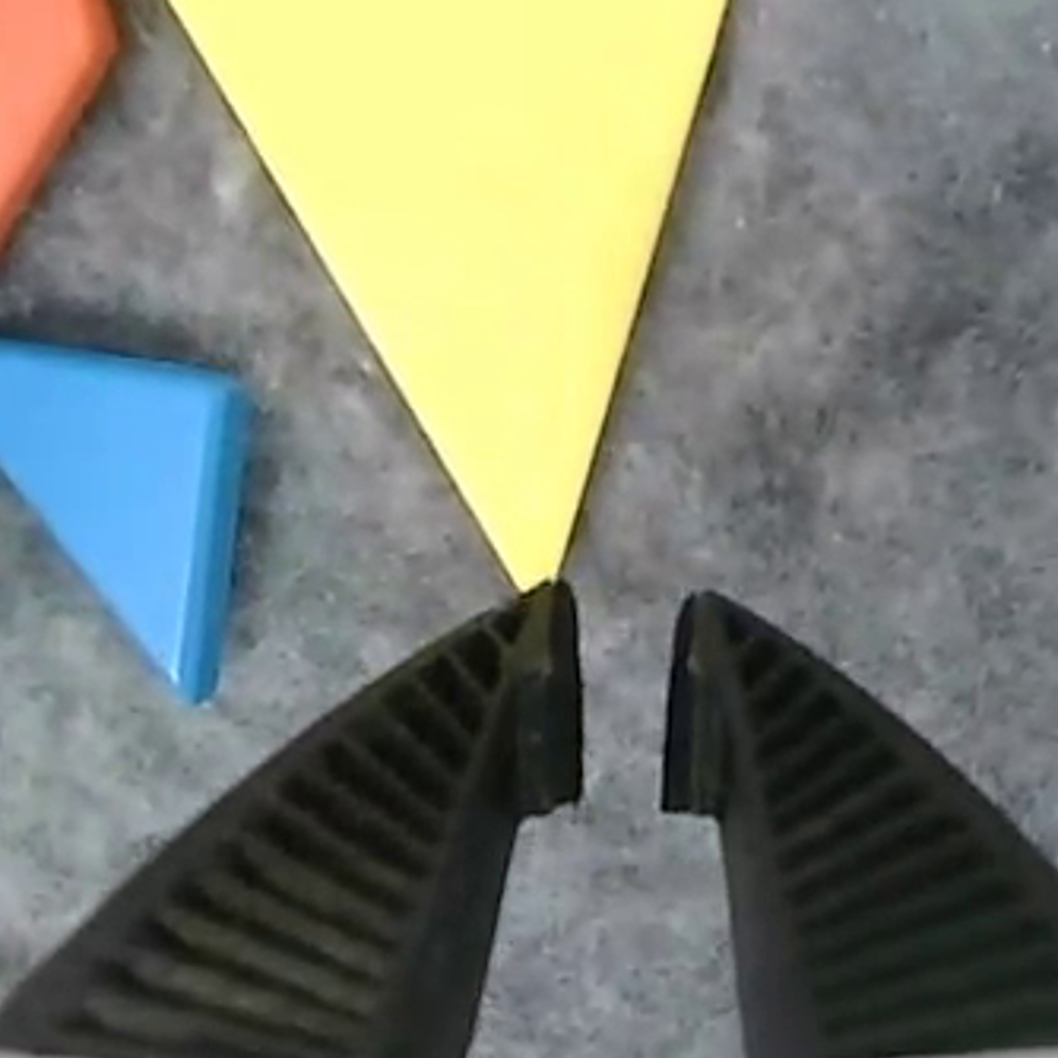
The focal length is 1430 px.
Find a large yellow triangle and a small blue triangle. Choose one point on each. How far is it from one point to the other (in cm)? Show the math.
Large yellow triangle: pixel (457, 61), depth ≈ 14.7 cm
Small blue triangle: pixel (128, 448), depth ≈ 15.0 cm
Offset across the image ≈ 5.3 cm
Depth offset = 15.0 − 14.7 = 0.3 cm
Total distance = √(offset across the image² + depth offset²) = √(5.3² + 0.3²) = 5.3 cm
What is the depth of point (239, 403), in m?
0.155
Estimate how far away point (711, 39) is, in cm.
14.5
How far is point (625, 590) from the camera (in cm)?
16.1
